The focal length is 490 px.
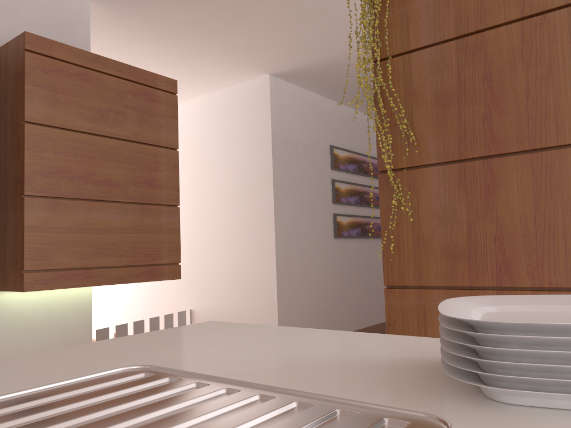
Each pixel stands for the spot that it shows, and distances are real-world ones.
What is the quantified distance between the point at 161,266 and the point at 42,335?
70cm

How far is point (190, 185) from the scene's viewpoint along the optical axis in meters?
4.91

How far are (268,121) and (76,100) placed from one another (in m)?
2.07

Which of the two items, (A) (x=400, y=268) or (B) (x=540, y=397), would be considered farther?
(A) (x=400, y=268)

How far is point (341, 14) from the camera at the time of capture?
328cm

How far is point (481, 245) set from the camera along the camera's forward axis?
4.98ft

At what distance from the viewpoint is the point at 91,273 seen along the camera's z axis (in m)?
2.46

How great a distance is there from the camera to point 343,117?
5309 millimetres

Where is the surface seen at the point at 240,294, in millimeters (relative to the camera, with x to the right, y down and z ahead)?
(-403, 723, 4436)

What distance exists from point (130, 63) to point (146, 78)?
4.33 feet

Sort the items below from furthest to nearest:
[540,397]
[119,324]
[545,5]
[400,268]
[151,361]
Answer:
[119,324]
[400,268]
[545,5]
[151,361]
[540,397]

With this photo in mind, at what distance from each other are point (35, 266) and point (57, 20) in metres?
1.46

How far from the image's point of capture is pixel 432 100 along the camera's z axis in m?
1.63

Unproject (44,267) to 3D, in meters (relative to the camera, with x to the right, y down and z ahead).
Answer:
(-1.11, 0.25, 2.28)

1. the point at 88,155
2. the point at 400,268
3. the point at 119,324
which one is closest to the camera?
the point at 400,268

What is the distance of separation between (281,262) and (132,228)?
1817mm

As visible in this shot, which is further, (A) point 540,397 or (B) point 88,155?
(B) point 88,155

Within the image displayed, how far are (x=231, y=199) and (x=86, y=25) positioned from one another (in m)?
2.00

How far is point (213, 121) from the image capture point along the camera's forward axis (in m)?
4.74

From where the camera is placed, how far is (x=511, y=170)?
147 centimetres

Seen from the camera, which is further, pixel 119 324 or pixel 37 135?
pixel 119 324

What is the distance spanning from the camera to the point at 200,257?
4775 mm

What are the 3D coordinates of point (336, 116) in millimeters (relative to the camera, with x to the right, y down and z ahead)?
(535, -1021, 5189)
